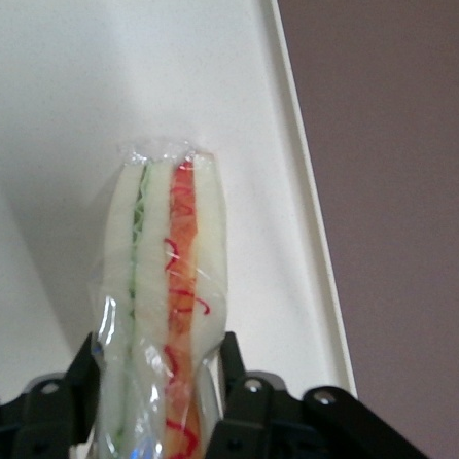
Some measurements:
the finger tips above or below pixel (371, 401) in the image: above
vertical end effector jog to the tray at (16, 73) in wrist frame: up 11.6 cm
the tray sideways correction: left 7.6 cm
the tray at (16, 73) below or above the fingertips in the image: above
